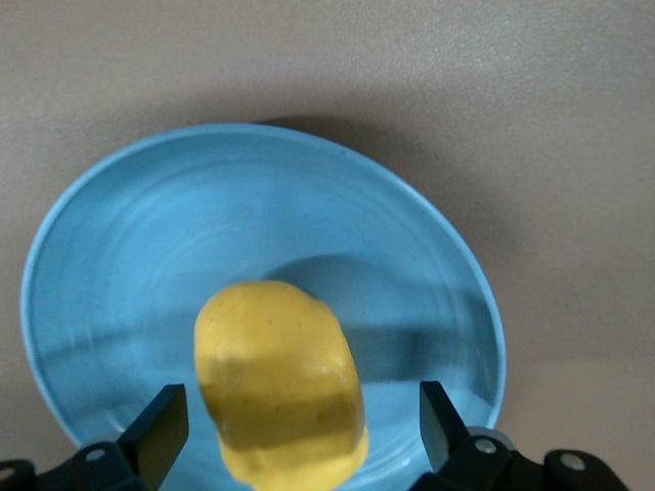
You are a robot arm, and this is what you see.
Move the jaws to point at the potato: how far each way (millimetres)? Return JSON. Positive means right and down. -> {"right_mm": -7, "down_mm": -19}
